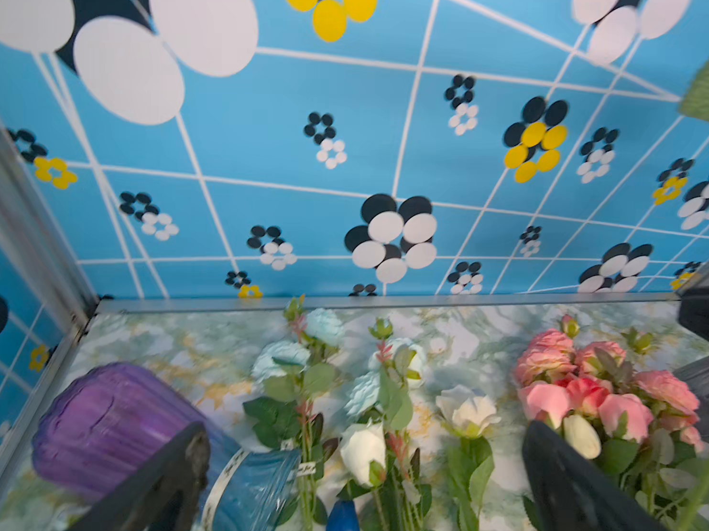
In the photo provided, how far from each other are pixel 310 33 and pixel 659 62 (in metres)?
0.43

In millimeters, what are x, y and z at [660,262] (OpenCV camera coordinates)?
(656, -5, 674)

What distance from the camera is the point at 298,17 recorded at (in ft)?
1.01

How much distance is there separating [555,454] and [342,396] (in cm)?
38.0

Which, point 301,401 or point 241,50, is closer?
point 241,50

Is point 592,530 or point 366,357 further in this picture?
point 366,357

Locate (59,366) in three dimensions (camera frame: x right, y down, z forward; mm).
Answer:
(-390, 125, 434)

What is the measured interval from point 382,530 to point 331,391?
15.2 centimetres

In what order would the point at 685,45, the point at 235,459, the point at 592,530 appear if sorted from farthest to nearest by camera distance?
1. the point at 685,45
2. the point at 235,459
3. the point at 592,530

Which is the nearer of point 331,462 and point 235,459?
point 235,459

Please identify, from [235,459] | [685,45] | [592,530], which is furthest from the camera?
[685,45]

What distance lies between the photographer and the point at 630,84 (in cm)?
40.2

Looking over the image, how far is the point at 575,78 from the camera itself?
1.270ft

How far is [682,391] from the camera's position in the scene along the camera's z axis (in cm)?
40.7

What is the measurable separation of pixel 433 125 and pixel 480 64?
78 millimetres

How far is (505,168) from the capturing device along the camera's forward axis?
46.3 cm

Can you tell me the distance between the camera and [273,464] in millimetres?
314

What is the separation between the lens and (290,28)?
1.027 ft

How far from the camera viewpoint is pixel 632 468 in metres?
0.37

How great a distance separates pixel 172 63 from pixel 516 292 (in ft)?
2.22

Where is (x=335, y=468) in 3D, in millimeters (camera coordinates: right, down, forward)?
(-21, 221, 380)

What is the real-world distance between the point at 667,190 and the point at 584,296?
225 mm

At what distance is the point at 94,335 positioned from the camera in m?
0.45
